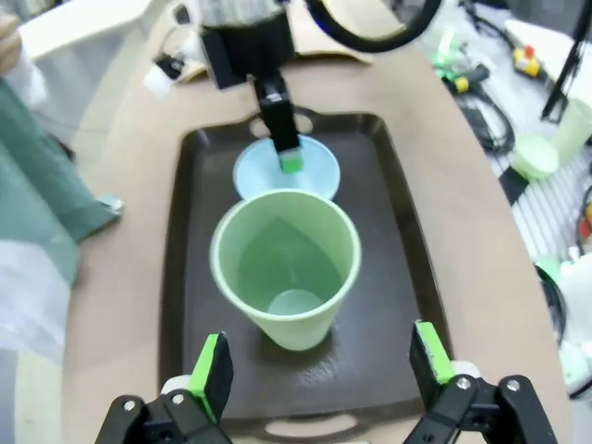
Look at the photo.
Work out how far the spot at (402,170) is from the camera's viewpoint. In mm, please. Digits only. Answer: 395
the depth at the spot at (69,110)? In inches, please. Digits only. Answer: 73.2
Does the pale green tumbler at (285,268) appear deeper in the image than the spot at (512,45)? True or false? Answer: false
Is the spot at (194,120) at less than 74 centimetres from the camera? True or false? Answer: true
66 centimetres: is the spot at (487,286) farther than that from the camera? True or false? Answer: false
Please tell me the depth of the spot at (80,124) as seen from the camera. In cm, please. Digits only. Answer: 182.3
